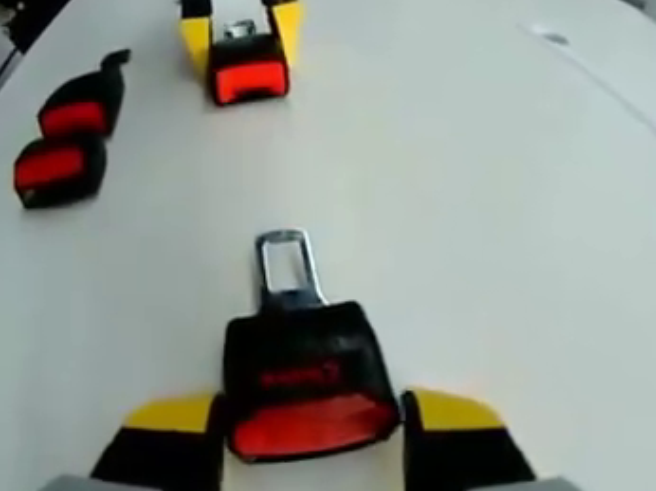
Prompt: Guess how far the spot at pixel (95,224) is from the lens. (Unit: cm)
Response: ~18.5 centimetres

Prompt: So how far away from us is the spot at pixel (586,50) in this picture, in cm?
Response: ~37.8 centimetres

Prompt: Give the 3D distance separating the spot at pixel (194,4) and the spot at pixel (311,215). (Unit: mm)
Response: ~178 millimetres

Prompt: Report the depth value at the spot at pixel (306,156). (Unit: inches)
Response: ~8.7 inches

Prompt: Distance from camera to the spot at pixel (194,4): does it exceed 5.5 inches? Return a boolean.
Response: true

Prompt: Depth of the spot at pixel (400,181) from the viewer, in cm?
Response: ~21.0 centimetres

